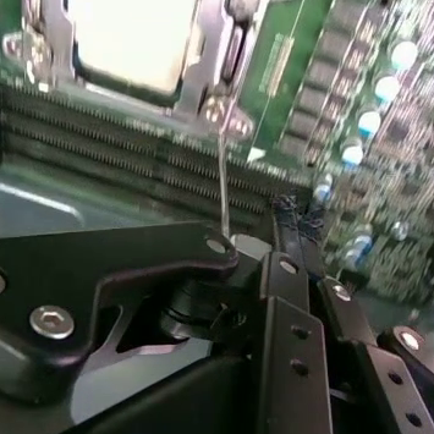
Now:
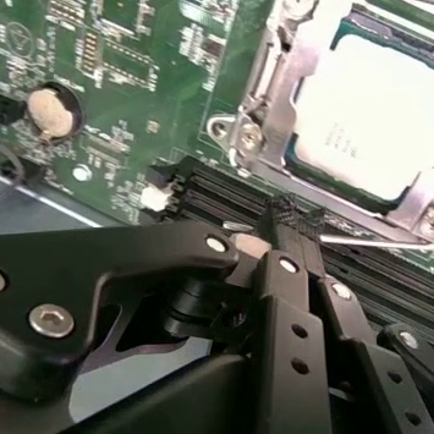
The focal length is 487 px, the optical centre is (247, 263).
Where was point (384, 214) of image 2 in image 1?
[172, 109]
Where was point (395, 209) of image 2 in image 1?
[178, 102]
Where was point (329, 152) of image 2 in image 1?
[108, 55]
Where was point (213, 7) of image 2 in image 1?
out of view
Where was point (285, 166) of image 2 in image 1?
[76, 76]
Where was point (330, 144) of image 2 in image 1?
[107, 48]
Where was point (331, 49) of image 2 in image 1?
out of view
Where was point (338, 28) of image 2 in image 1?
out of view
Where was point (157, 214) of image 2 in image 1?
out of view
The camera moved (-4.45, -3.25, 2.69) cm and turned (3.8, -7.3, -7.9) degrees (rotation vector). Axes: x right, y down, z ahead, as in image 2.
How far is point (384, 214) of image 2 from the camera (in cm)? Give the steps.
Same point in image 1: (172, 109)
Lens distortion: small
Corrected for the turn = (172, 109) rotated by (-3.8, 7.3, 7.9) degrees = (254, 141)
Shift in x = 254 - 384 = -130 px
Pixels from centre = 254 - 247 = 7 px
Depth = (focal length * move right - pixels from centre * move ahead) / shift = (487 * (-4.45) - 7 * 2.69) / (-130) = (-2167.15 - 18.83) / (-130) = -2185.98 / (-130) = 16.8 cm
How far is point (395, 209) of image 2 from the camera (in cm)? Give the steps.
Same point in image 1: (178, 102)
Lens distortion: small
Corrected for the turn = (178, 102) rotated by (-3.8, 7.3, 7.9) degrees = (261, 135)
Shift in x = 261 - 395 = -134 px
Pixels from centre = 261 - 247 = 14 px
Depth = (focal length * move right - pixels from centre * move ahead) / shift = (487 * (-4.45) - 14 * 2.69) / (-134) = (-2167.15 - 37.66) / (-134) = -2204.81 / (-134) = 16.5 cm
